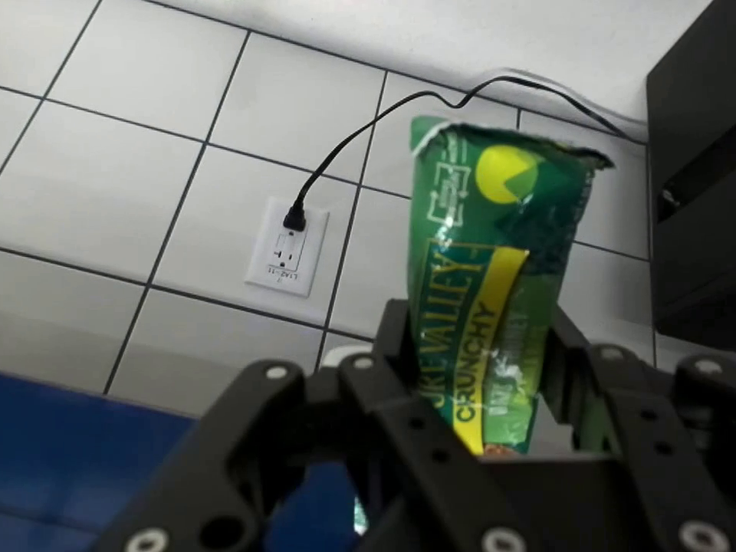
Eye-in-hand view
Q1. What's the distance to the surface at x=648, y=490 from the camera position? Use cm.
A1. About 7.9 centimeters

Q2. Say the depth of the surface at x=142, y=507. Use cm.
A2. About 8.2 centimeters

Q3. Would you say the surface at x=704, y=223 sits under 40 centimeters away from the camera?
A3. No

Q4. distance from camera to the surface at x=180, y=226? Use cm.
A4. About 65.4 centimeters

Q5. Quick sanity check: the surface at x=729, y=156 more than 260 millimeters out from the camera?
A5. Yes

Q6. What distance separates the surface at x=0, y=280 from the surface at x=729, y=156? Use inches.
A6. About 29.6 inches

